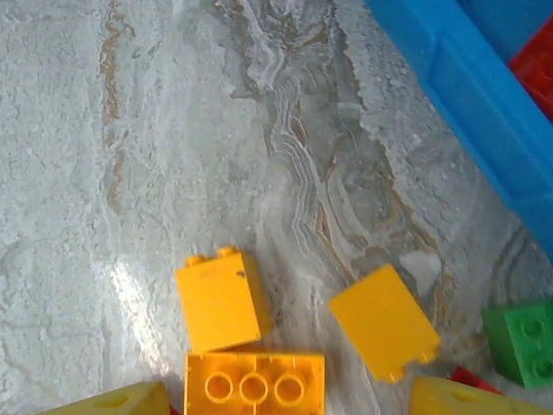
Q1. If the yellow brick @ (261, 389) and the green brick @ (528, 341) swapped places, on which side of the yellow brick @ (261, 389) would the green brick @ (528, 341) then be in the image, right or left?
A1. Left

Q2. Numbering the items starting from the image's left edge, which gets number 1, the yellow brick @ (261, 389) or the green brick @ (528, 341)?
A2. The yellow brick

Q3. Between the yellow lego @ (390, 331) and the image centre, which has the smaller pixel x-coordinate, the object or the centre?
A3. The centre

